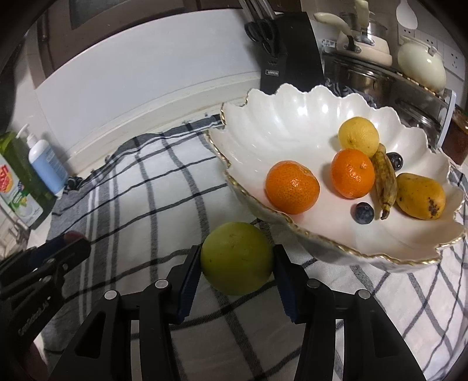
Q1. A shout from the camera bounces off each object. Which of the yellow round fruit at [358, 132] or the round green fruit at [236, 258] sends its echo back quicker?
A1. the round green fruit

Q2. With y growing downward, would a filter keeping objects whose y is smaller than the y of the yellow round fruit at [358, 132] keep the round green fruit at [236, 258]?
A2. no

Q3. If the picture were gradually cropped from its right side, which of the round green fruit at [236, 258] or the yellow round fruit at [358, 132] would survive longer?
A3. the round green fruit

